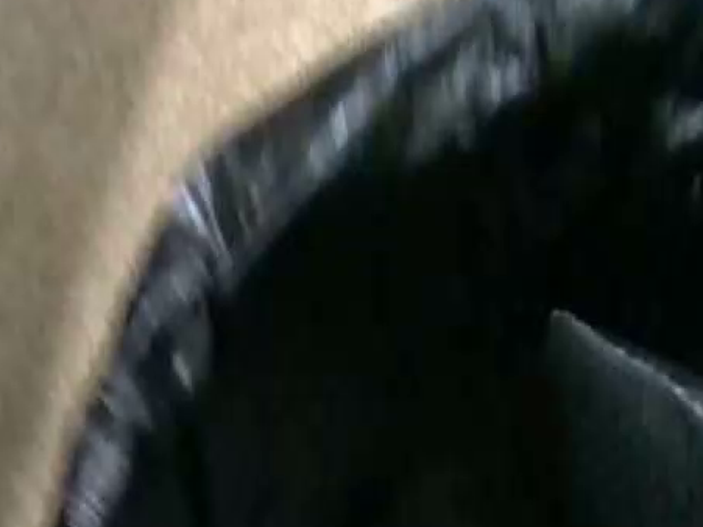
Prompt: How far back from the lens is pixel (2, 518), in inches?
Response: 14.8 inches

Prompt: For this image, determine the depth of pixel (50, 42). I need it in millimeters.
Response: 501 millimeters

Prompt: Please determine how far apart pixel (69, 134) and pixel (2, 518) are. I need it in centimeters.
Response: 19.4 centimeters

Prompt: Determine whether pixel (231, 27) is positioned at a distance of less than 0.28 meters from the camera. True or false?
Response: false

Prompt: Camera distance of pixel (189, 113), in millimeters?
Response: 498 millimeters

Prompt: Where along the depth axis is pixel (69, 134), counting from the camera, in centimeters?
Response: 47.5 centimeters

